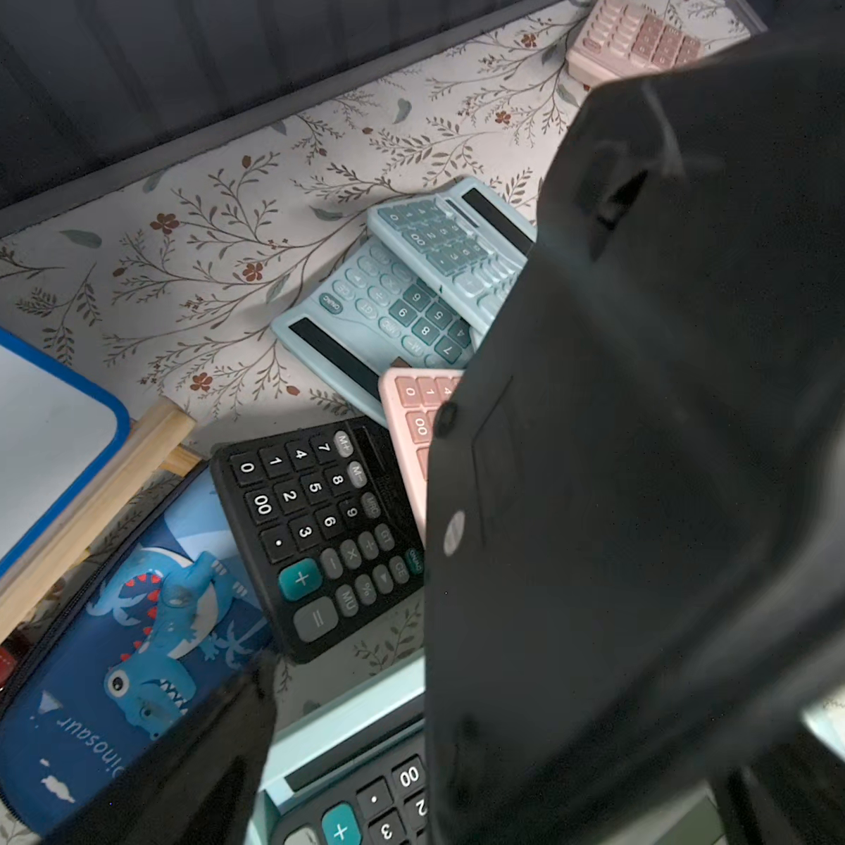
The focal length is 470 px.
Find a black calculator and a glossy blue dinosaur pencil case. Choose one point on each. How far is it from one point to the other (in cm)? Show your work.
Black calculator: pixel (313, 497), depth ≈ 28.2 cm
Glossy blue dinosaur pencil case: pixel (163, 626), depth ≈ 27.2 cm
Gap in the image plane ≈ 10.7 cm
Depth gap = 28.2 − 27.2 = 1.0 cm
Distance = √(gap in the image plane² + depth gap²) = √(10.7² + 1.0²) = 10.7 cm
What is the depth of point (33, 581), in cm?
22.6
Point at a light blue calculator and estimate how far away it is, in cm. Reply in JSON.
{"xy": [462, 239], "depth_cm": 35.3}
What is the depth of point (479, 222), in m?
0.39
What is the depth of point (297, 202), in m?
0.39
